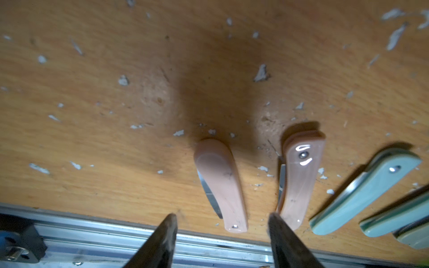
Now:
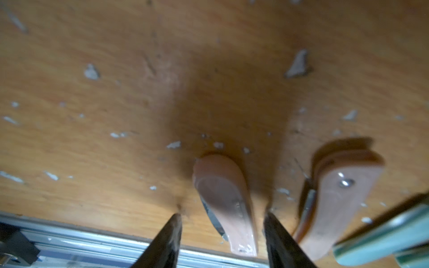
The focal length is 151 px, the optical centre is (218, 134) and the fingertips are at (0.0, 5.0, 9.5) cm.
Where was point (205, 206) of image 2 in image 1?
[203, 183]
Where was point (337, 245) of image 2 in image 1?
[311, 218]
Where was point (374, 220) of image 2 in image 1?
[335, 191]
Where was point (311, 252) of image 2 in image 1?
[290, 222]
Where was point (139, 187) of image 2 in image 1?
[149, 171]
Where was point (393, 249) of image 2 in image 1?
[351, 213]
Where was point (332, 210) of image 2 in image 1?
[298, 178]
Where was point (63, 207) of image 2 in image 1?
[79, 196]
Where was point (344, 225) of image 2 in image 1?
[309, 190]
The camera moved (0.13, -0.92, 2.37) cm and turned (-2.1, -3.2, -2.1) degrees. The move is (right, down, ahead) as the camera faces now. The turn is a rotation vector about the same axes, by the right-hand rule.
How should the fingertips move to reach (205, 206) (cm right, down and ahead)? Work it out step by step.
Same point in image 1: (203, 183)
Lens distortion: small
Corrected for the turn = (203, 183) rotated by (2.1, 3.2, 2.1) degrees = (210, 176)
Disparity in y = 176 − 206 = -30 px
Pixels from centre = 176 − 134 = 42 px
Depth = (focal length × move down − pixels from centre × move ahead) ÷ disparity = (151 × (-0.92) − 42 × 2.37) ÷ (-30) = (-138.92 − 99.54) ÷ (-30) = -238.46 ÷ (-30) = 7.9 cm
Right of the camera ≈ -0.7 cm
Down from the camera ≈ 3.5 cm
From the fingertips = (right, down, depth) − fingertips = (-0.7, 3.5, 7.9) − (0.0, 5.0, 9.5) = (-0.7, -1.5, -1.6) cm
Between the fingers? no
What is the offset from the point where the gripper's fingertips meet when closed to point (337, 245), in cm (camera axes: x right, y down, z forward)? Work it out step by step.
Same point in image 1: (311, 218)
Lens distortion: small
Corrected for the turn = (311, 218) rotated by (2.1, 3.2, 2.1) degrees = (318, 217)
Disparity in y = 217 − 245 = -28 px
Pixels from centre = 217 − 134 = 83 px
Depth = (focal length × move down − pixels from centre × move ahead) ÷ disparity = (151 × (-0.92) − 83 × 2.37) ÷ (-28) = (-138.92 − 196.71) ÷ (-28) = -335.63 ÷ (-28) = 12.0 cm
Right of the camera ≈ 9.5 cm
Down from the camera ≈ 8.3 cm
From the fingertips = (right, down, depth) − fingertips = (9.5, 8.3, 12.0) − (0.0, 5.0, 9.5) = (9.5, 3.3, 2.5) cm
Between the fingers? no
